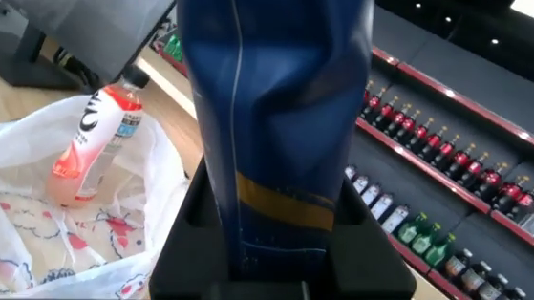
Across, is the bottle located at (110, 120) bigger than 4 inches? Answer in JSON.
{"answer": false}
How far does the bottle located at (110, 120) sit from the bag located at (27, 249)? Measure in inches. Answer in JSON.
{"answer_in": 6.6}
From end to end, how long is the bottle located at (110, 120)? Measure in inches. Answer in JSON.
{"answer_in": 8.3}
